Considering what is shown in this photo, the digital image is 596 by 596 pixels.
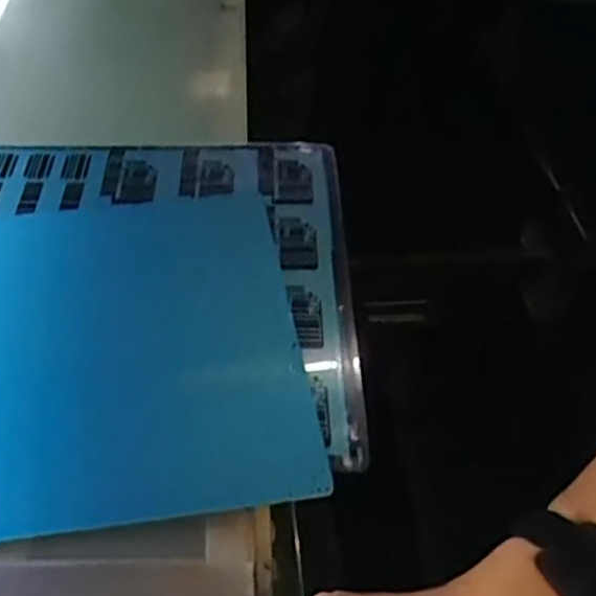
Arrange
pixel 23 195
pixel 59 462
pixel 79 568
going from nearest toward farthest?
pixel 79 568 < pixel 59 462 < pixel 23 195

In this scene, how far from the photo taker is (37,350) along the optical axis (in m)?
0.541

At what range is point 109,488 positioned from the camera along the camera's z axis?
473mm

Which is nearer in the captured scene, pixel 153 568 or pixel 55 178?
pixel 153 568

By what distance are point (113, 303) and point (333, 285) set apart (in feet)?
0.578

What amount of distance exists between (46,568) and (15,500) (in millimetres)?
50

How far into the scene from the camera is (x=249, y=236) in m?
0.628

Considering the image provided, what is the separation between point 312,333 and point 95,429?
17.4cm

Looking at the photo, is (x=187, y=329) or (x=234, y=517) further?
(x=187, y=329)

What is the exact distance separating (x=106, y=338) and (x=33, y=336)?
55 millimetres

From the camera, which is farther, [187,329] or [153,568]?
[187,329]

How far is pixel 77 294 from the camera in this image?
0.571m

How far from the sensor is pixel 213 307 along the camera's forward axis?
0.568m

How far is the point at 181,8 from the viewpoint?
1.002m

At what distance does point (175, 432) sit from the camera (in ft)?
1.653

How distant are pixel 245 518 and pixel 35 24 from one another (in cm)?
96.7

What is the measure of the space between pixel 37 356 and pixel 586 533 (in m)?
0.374

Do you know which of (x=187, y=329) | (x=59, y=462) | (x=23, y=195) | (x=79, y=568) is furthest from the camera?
(x=23, y=195)

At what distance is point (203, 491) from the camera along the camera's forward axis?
0.473 meters

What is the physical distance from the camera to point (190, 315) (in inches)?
22.19

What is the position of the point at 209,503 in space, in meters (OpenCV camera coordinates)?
(-0.055, 0.128, 0.467)

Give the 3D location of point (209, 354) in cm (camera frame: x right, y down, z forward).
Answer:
(-6.5, 4.2, 54.6)

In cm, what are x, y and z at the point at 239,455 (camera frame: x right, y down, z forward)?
(-3.9, 10.4, 49.5)
